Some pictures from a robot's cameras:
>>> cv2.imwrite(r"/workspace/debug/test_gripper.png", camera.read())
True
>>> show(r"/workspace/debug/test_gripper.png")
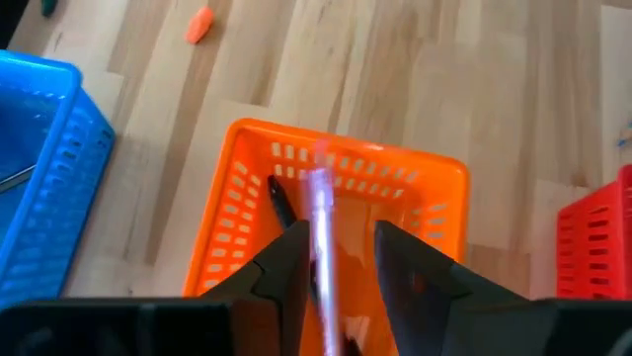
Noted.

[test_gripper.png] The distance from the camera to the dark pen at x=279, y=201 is 0.18 meters.
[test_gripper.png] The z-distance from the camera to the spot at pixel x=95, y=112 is 0.18 meters.
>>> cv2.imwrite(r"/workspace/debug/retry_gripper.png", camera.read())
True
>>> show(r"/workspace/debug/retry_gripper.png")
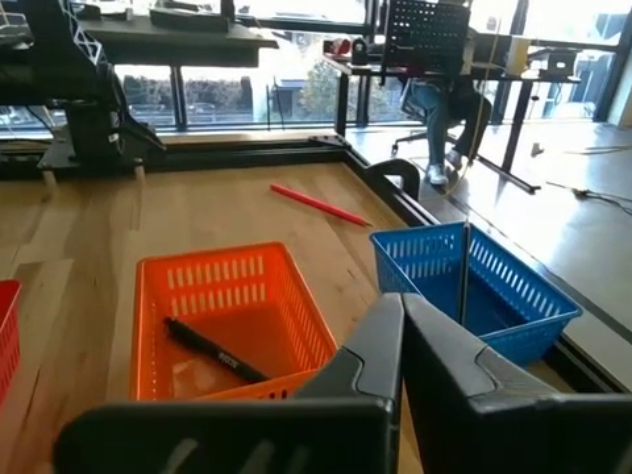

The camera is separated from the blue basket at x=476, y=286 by 0.40 meters.
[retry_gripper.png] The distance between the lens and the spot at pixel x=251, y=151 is 0.70 meters.
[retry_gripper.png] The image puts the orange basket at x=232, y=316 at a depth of 0.37 meters.
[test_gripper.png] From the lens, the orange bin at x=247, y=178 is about 0.17 meters away.
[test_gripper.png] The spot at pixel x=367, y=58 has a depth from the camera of 0.22 meters.
